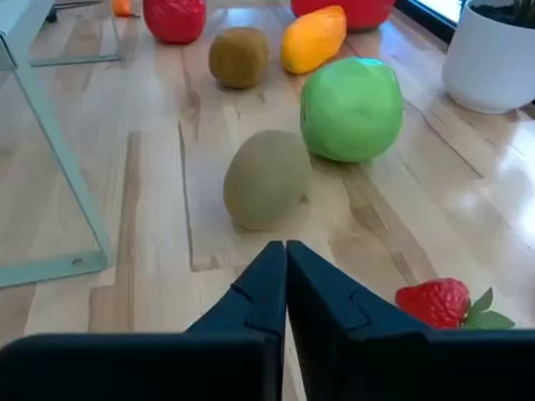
If a scanner swept across the photo starting from its right edge, which would it reach first, the green ball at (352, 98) or the fuzzy brown kiwi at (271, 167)?
Answer: the green ball
Within the frame, could more equal-width items be lined up side by side to the left of the green ball than to its right?
Answer: yes
Ranked by vertical place in the image, with rank 1 nearest the top edge, which of the green ball or the fuzzy brown kiwi has the higher-numbered rank?
Answer: the fuzzy brown kiwi
